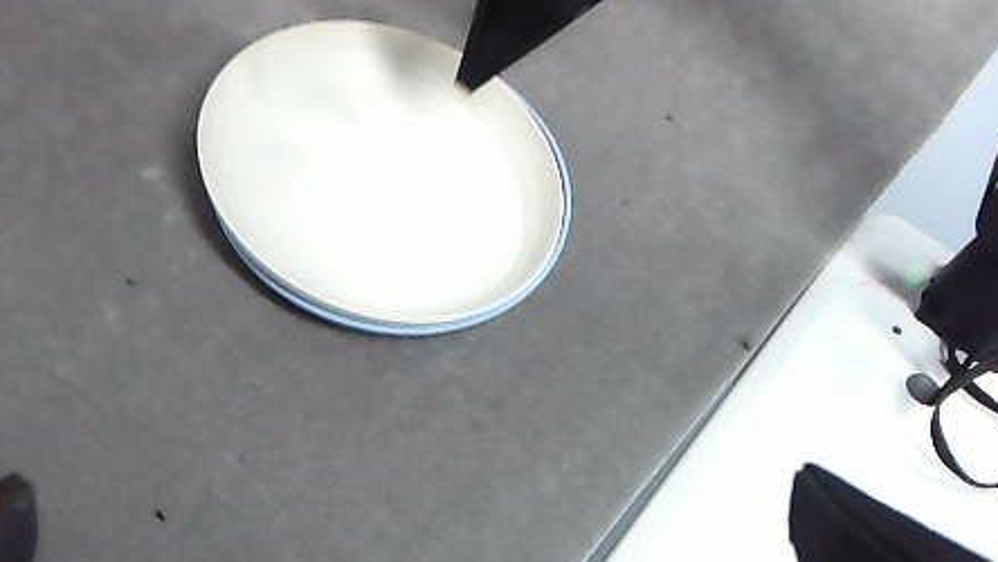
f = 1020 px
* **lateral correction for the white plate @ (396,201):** Left.
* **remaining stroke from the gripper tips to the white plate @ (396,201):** 43 centimetres.
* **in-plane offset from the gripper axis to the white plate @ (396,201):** 1 centimetre to the left, then 10 centimetres down.
